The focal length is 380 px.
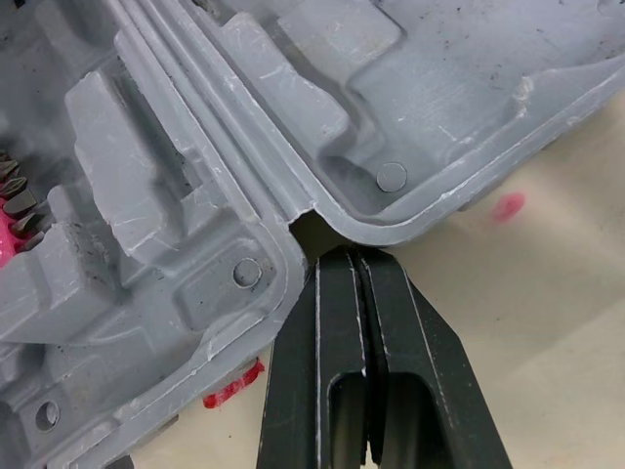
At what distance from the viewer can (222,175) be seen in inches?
3.69

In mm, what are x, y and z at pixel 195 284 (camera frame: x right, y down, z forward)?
(-32, 13, 105)

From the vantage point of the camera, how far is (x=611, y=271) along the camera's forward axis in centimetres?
8.5

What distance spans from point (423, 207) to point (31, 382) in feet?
0.391

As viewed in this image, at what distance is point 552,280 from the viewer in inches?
3.43

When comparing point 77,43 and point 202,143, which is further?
point 77,43

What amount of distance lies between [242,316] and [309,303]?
1.6cm

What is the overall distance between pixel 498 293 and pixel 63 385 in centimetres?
12.1

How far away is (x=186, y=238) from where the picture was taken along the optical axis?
0.101 meters

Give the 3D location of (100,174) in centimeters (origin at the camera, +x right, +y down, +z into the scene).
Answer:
(-6.1, -1.8, 10.8)

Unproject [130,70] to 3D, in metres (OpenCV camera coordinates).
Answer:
(-0.056, -0.051, 0.117)

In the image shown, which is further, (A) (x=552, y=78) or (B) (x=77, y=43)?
(B) (x=77, y=43)

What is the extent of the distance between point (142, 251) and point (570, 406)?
0.355 ft

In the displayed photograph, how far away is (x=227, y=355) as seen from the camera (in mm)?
81

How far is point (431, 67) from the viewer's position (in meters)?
0.104

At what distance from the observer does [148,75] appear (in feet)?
0.366

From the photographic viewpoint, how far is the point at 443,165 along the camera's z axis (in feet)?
0.316

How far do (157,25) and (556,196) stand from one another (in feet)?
0.399

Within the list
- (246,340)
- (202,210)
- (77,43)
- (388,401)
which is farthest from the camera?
(77,43)

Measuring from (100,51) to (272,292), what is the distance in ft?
0.376

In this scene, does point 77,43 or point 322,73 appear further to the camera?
point 77,43

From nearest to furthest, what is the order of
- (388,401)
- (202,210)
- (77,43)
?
(388,401)
(202,210)
(77,43)

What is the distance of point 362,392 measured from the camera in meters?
0.058
